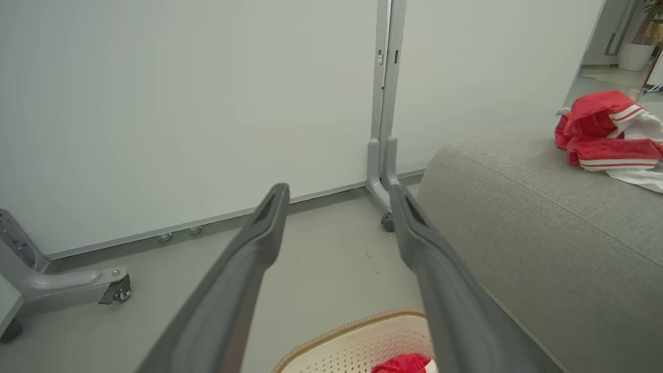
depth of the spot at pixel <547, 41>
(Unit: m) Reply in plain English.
Relative to the camera, the spot at pixel <547, 41> sits at a depth of 0.898 m.
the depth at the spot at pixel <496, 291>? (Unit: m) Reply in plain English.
The spot at pixel <496, 291> is at a depth of 0.456 m.
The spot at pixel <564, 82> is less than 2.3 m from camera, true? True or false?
true
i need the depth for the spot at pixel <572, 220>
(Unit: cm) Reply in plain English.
The spot at pixel <572, 220> lies at roughly 35.2 cm from the camera.
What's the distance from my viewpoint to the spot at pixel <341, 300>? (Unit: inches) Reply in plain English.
The spot at pixel <341, 300> lies at roughly 23.3 in from the camera.
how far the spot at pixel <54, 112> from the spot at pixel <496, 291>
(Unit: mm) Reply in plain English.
The distance of the spot at pixel <54, 112> from the spot at pixel <496, 291> is about 934 mm.
